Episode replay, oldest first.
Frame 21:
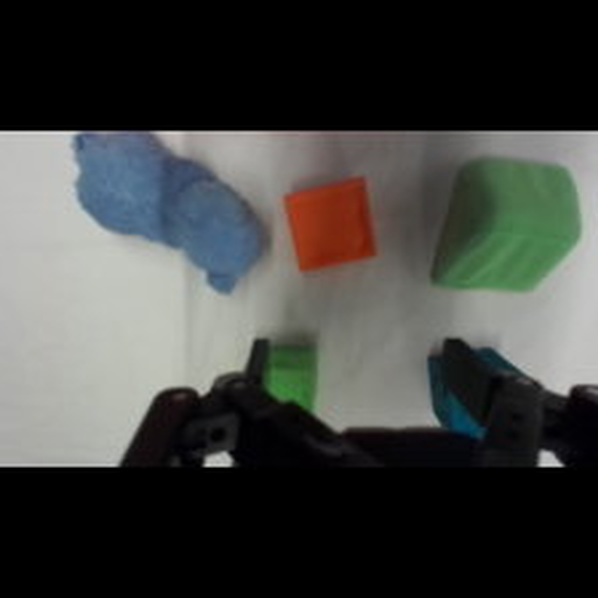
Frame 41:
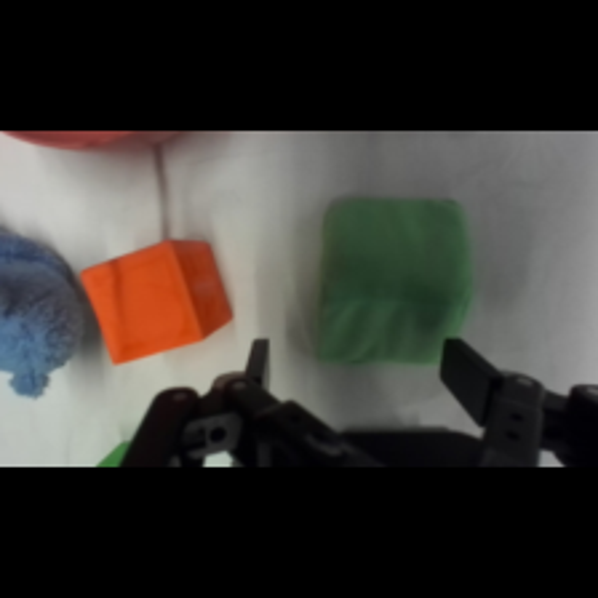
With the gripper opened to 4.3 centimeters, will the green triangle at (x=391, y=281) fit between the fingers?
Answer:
No
